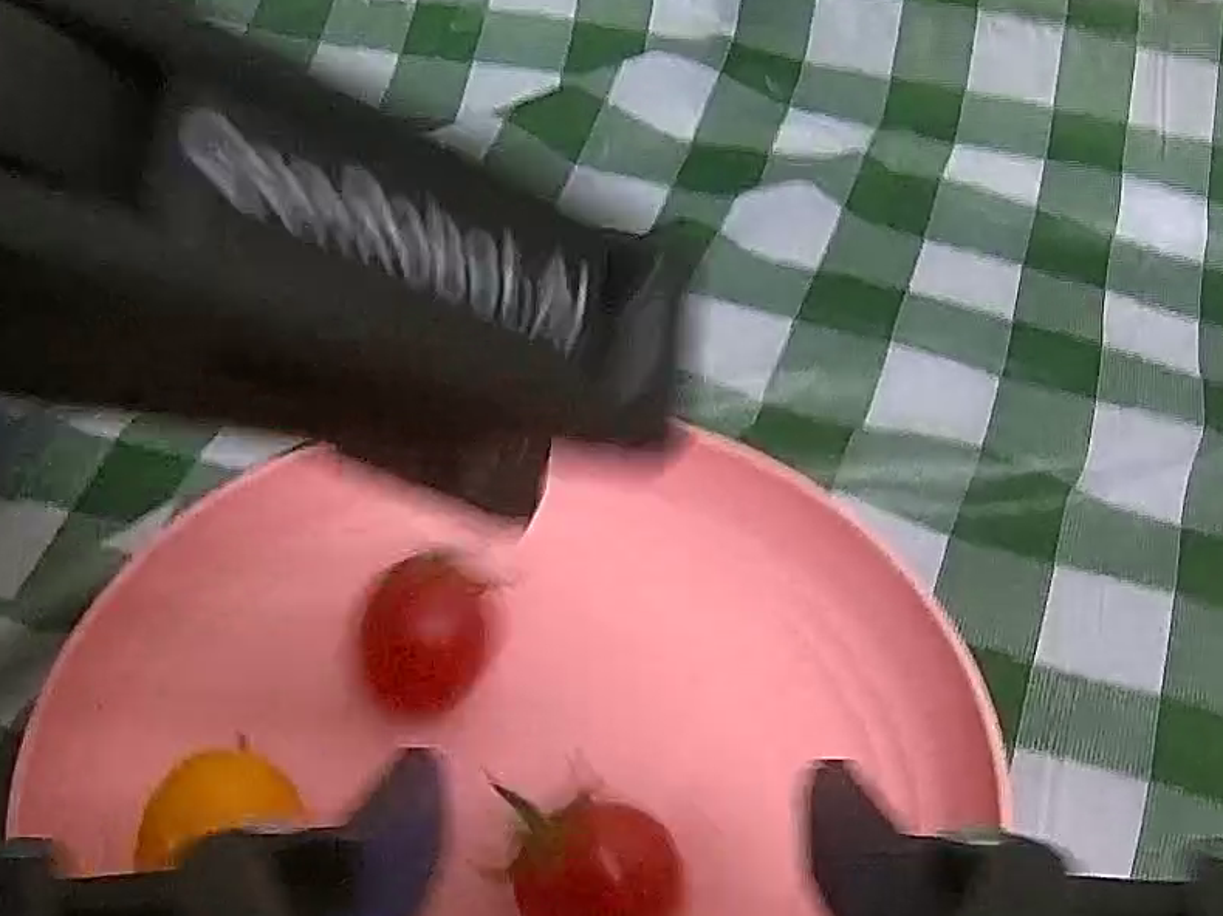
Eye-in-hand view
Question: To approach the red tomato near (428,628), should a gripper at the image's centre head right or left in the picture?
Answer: left

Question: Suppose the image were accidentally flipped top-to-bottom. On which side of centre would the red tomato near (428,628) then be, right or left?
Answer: left

